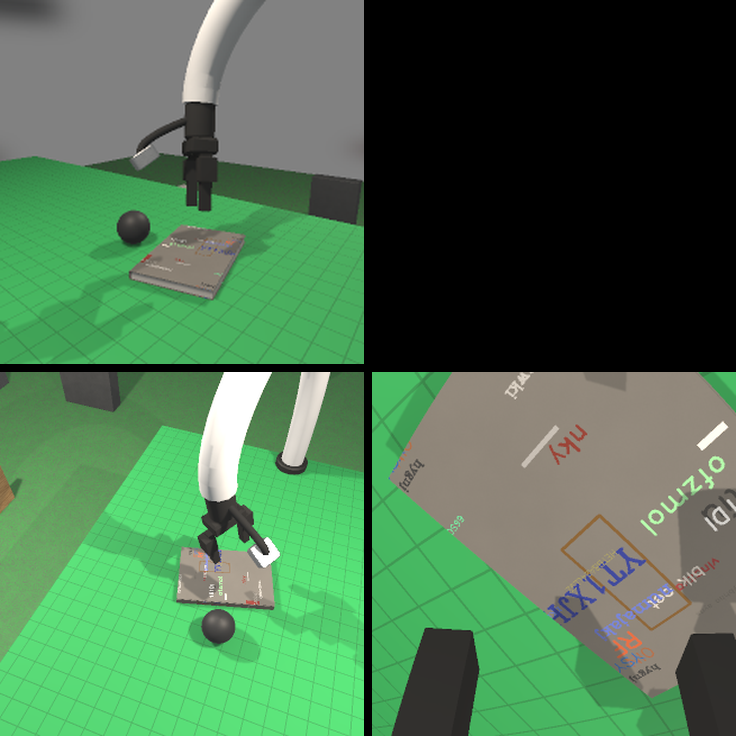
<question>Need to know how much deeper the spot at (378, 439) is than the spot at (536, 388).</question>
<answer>1.8 inches</answer>
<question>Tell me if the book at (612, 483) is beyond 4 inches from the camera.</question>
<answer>yep</answer>
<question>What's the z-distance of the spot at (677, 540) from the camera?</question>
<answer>6.8 inches</answer>
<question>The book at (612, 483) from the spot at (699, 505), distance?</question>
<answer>1.6 inches</answer>
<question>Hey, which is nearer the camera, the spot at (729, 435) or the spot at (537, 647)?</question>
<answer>the spot at (729, 435)</answer>
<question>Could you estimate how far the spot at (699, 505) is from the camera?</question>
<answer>6.4 inches</answer>
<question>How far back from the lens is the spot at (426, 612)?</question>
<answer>10.2 inches</answer>
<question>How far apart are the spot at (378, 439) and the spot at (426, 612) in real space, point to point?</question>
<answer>4.9 inches</answer>
